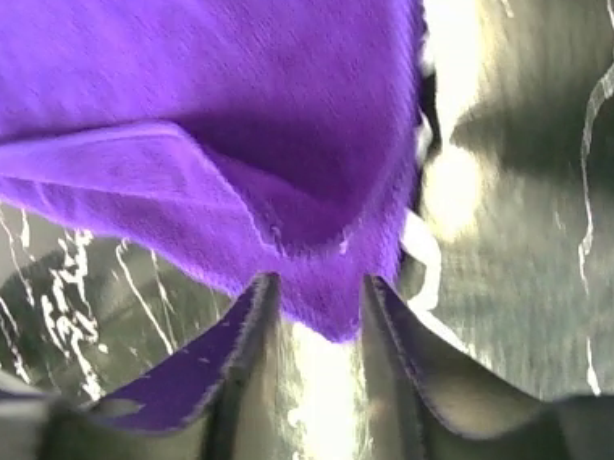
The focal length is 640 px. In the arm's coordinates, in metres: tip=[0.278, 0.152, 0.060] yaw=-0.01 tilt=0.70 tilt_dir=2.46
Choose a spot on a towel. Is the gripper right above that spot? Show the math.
Towel: pixel (146, 20)
Going straight down, the gripper lands at: (411, 209)
Offset right in the picture ≈ -0.095 m
Offset up in the picture ≈ 0.047 m
Picture right, in the arm's axes = (cos(yaw), sin(yaw)) = (cos(-0.01), sin(-0.01)) = (1.000, -0.010)
Picture up, in the arm's axes = (-sin(yaw), cos(yaw)) = (0.010, 1.000)
Move = offset right * picture right + offset up * picture up = -0.095 * (1.000, -0.010) + 0.047 * (0.010, 1.000) = (-0.095, 0.048) m
Target = tip + move = (0.278, 0.152) + (-0.095, 0.048) = (0.183, 0.200) m
Length of the move = sqrt((-0.095)^2 + 0.048^2) = 0.106 m
Lined up (within 0.02 m)? 0.106 >= 0.02, so no
